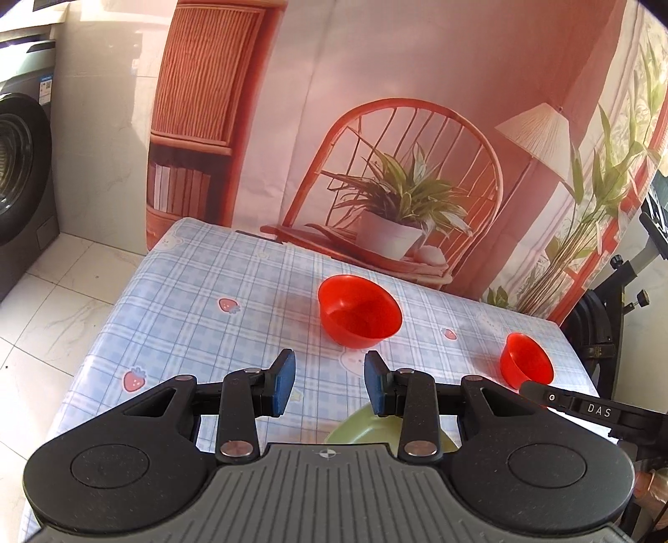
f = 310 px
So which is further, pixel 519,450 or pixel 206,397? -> pixel 206,397
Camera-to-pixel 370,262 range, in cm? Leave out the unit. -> 68
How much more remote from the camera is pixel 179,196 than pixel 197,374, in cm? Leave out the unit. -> 27
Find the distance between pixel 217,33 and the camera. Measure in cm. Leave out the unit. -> 38
